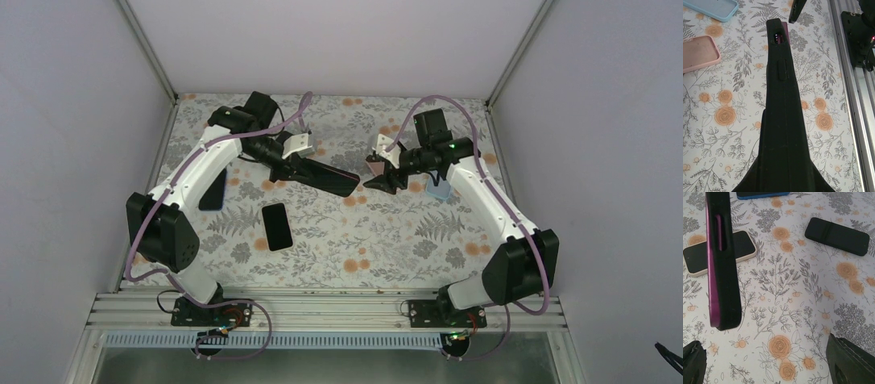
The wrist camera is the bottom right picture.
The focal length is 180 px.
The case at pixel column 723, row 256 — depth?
9.1 cm
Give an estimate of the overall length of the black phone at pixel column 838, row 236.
14.8 cm
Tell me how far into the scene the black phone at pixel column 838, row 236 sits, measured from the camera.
41.9 cm
